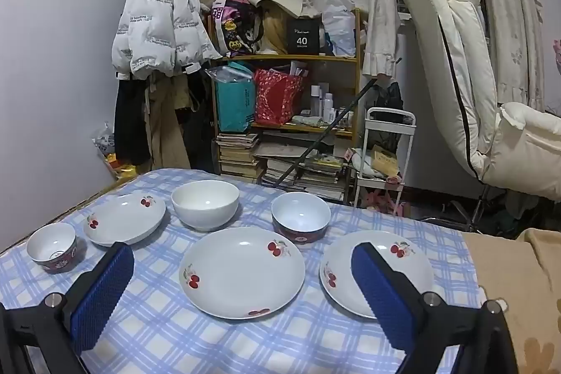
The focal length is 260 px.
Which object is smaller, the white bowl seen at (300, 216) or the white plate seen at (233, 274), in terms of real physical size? the white bowl
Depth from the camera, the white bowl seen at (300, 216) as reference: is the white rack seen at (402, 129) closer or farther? farther
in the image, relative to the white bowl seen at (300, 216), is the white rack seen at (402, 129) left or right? right
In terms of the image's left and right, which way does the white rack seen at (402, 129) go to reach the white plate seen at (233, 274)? left
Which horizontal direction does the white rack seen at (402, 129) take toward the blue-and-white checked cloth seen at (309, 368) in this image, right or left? left
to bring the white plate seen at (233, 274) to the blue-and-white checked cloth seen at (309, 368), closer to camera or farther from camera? closer
